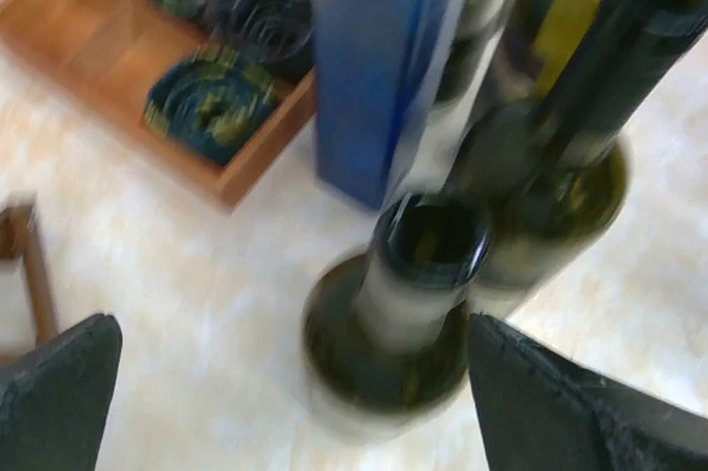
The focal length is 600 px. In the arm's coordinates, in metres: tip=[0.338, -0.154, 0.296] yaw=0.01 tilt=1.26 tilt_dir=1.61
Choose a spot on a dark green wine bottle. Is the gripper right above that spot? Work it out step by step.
Dark green wine bottle: at (540, 169)
Where the gripper would land: (315, 389)
Gap right in the image ≈ 0.091 m
Gap up in the image ≈ 0.080 m
Image right, in the arm's axes = (cos(yaw), sin(yaw)) = (cos(0.01), sin(0.01)) = (1.000, 0.010)
Image up, in the arm's axes = (-sin(yaw), cos(yaw)) = (-0.010, 1.000)
Move = gap right × image right + gap up × image up = 0.091 × (1.000, 0.010) + 0.080 × (-0.010, 1.000) = (0.090, 0.081) m
Target = tip + move = (0.338, -0.154) + (0.090, 0.081) = (0.428, -0.073) m
Distance to move = √(0.090² + 0.081²) = 0.121 m
Lined up (within 0.02 m)? 0.121 ≥ 0.02, so no
